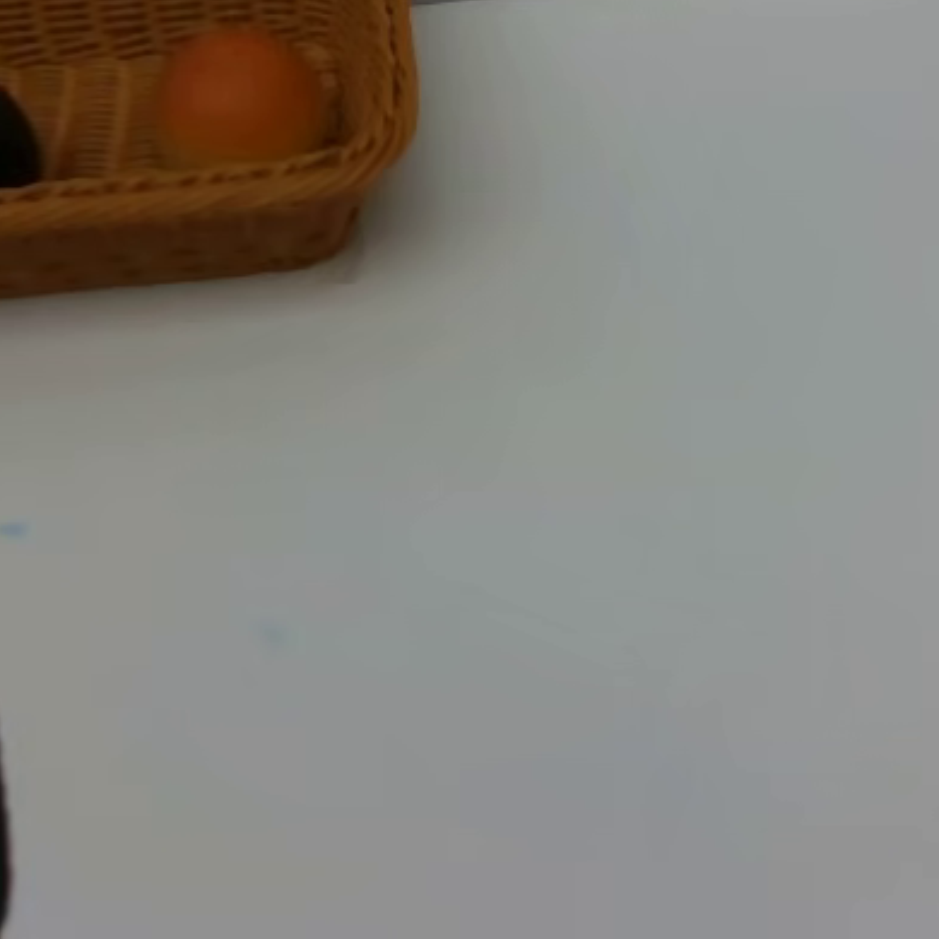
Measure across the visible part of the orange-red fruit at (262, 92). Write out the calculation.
Physical size ≈ 6.3 cm
Edges: (160, 99), (324, 89)
Size in pixels = √((324 − 160)² + (99 − 89)²) = 164 px
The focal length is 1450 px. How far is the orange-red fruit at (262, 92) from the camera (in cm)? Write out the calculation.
Depth = focal length × physical size ÷ size in pixels = 1450 × 6.3 ÷ 164 = 55.7 cm
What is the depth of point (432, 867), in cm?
38.7
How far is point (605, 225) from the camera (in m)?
0.562
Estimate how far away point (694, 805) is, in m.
0.393
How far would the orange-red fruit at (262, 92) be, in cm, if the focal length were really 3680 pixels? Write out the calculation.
Depth = focal length × physical size ÷ size in pixels = 3680 × 6.3 ÷ 164 = 141.4 cm
